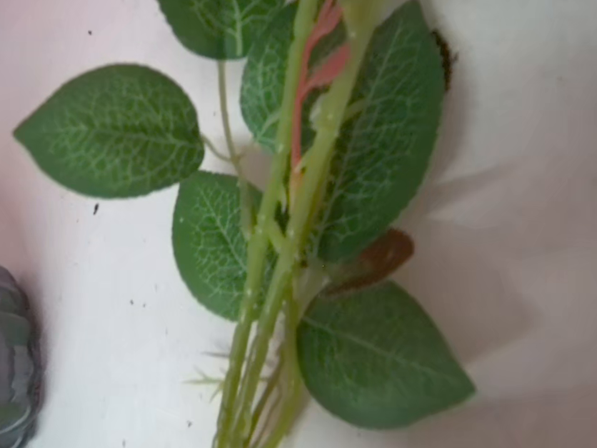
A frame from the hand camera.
### What is the distance between the camera and the spot at 370,339? A rough figure will do.
10cm

### Straight-line distance, the spot at 491,393 to the spot at 155,89? A rough figure will do.
9cm

### Tell me the distance from the camera to the spot at 155,89. A rough figure will do.
11cm

### Depth to the spot at 181,111, please. A rough figure will do.
11cm

### So how far is the spot at 181,111 from the spot at 468,130? A rough figure will do.
6cm

### Between the spot at 303,118 and the spot at 370,339, what's the distance? A rough figure will do.
4cm

